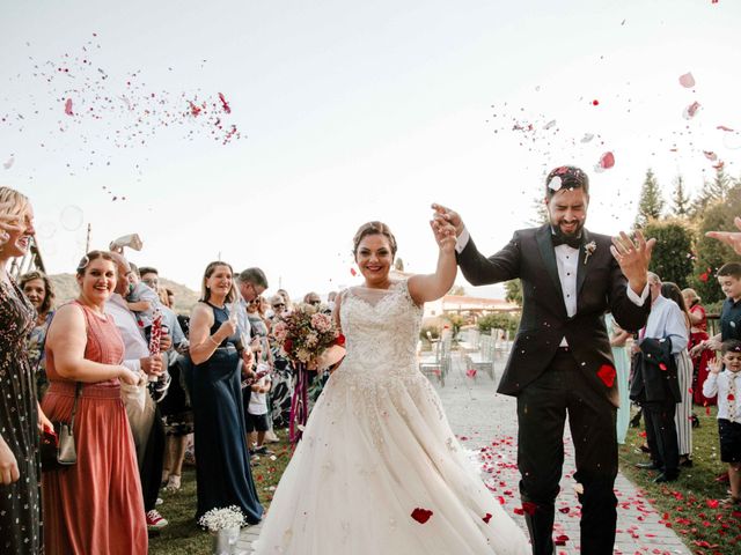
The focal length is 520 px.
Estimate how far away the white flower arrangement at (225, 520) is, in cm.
418.8
